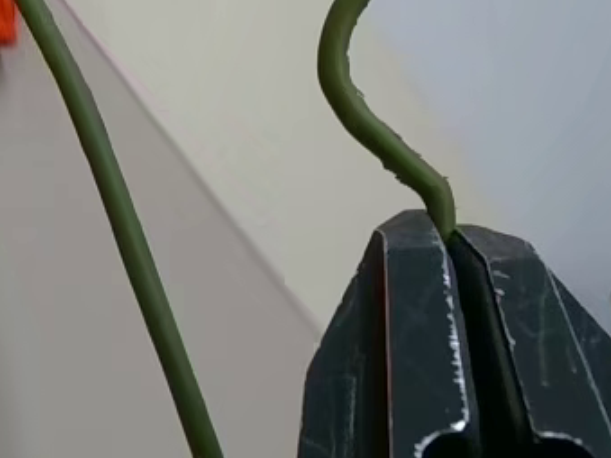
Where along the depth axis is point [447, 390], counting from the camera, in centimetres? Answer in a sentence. Point [447, 390] appears at a camera distance of 6.1 cm.
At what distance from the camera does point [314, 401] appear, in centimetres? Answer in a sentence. In camera coordinates, point [314, 401] has a depth of 6.6 cm.
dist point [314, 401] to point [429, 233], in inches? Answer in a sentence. distance from point [314, 401] to point [429, 233] is roughly 1.0 in
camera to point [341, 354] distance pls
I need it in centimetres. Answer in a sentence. From the lens, point [341, 354] is about 6.9 cm away.
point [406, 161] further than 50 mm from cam yes
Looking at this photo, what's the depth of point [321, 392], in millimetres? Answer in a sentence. The distance between the lens and point [321, 392] is 66 mm.
